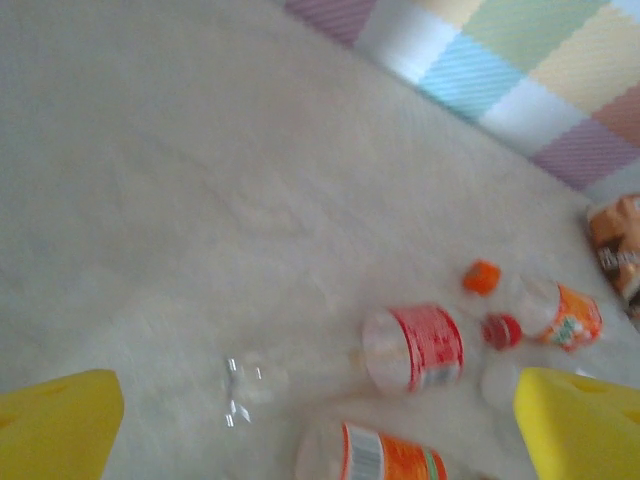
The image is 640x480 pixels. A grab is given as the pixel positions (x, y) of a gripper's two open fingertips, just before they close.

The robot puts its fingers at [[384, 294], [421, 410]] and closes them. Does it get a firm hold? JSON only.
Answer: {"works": true}

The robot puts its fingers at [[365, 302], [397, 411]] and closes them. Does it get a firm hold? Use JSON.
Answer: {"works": true}

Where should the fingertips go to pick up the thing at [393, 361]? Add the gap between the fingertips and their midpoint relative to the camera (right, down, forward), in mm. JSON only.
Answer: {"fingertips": [[389, 290], [426, 411]], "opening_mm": 90, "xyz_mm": [69, 80, 291]}

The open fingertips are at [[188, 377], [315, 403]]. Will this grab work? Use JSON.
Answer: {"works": true}

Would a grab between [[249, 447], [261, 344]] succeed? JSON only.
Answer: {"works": true}

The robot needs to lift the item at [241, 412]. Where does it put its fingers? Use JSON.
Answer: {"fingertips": [[254, 350], [256, 436]]}

